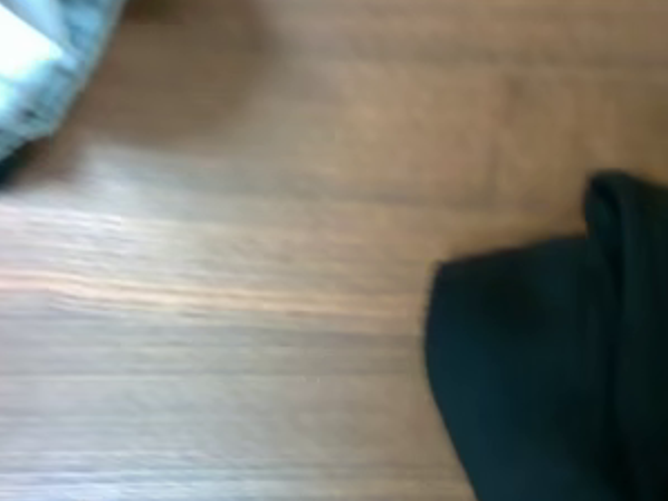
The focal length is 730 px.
[INFO] distance from camera to the spot at (x=202, y=209): 29 centimeters
[INFO] the spot at (x=463, y=341) range from camera: 27 centimeters
[INFO] lens-to-spot at (x=61, y=329) distance: 30 centimeters
[INFO] distance between the spot at (x=202, y=209) and the spot at (x=347, y=90): 7 centimeters
[INFO] the spot at (x=273, y=206) distance from lens: 28 centimeters
